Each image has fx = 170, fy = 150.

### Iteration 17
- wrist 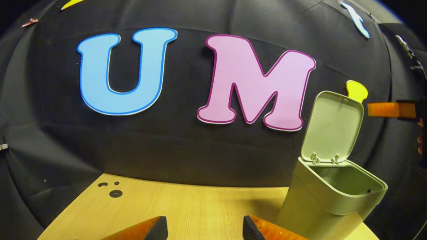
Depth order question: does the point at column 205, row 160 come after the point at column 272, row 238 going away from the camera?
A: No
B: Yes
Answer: B: Yes

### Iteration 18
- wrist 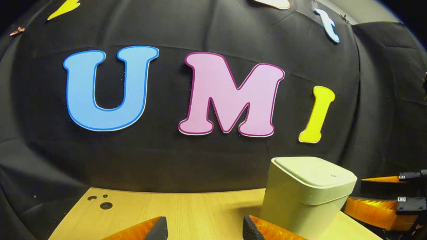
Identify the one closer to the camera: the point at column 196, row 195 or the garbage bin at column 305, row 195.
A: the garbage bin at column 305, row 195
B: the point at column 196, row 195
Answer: A: the garbage bin at column 305, row 195
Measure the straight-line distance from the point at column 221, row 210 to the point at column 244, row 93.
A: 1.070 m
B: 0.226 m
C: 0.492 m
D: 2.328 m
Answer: C: 0.492 m
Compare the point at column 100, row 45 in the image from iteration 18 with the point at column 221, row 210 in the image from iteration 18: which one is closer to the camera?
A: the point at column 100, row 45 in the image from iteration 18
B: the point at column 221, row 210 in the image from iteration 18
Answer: A: the point at column 100, row 45 in the image from iteration 18
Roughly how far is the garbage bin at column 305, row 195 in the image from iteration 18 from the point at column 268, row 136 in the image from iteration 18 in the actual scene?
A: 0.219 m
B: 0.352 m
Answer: B: 0.352 m
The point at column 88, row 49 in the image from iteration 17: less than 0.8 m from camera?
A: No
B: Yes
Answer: B: Yes
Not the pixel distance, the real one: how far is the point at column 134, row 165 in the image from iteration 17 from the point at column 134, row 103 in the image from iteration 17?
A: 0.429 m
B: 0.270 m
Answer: B: 0.270 m
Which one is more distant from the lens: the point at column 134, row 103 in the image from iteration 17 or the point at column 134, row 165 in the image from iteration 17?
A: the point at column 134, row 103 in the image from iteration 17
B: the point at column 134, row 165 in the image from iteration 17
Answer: B: the point at column 134, row 165 in the image from iteration 17
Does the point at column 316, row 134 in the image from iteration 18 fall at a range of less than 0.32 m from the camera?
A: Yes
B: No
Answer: B: No
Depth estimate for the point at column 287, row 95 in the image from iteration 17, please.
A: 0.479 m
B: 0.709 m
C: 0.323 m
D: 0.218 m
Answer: A: 0.479 m
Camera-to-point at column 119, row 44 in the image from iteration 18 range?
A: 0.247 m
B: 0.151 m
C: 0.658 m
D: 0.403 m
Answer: D: 0.403 m
